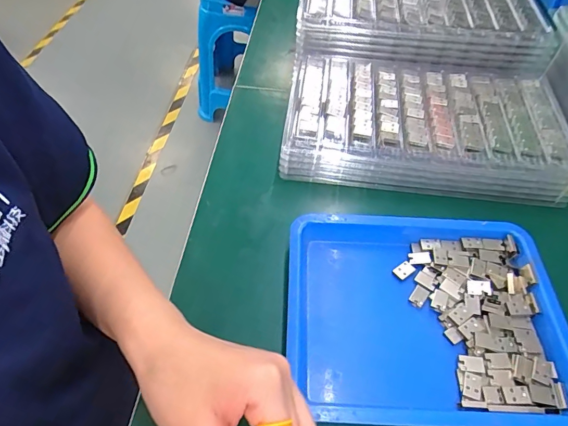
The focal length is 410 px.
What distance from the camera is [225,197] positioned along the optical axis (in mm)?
413

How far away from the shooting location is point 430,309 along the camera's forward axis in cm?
34.1

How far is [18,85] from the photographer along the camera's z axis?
0.260 m

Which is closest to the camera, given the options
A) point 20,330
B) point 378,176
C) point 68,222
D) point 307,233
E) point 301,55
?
point 20,330

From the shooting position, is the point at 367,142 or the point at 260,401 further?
the point at 367,142

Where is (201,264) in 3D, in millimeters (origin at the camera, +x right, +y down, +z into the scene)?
(-77, 48, 377)

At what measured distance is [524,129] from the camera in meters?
0.425

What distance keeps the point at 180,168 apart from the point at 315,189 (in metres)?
1.347

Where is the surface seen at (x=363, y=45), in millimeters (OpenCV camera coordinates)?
(96, -204, 492)

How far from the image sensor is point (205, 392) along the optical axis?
0.214 metres

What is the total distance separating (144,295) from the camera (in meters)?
0.276

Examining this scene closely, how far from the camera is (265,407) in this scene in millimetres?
208

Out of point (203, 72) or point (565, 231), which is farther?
point (203, 72)

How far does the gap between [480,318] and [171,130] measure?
5.120 feet

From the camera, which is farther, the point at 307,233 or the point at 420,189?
the point at 420,189

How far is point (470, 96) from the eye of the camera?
45.1 cm

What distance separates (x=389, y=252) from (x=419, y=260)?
2.8cm

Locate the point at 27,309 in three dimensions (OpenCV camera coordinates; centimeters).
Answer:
(-13.6, 5.1, 21.5)

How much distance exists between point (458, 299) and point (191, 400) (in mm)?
235

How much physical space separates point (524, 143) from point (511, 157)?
24 mm

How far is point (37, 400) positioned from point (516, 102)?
50.6cm

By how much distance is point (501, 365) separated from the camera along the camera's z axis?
30.8cm

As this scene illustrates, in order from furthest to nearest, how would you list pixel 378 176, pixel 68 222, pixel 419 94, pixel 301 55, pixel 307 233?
pixel 301 55 → pixel 419 94 → pixel 378 176 → pixel 307 233 → pixel 68 222
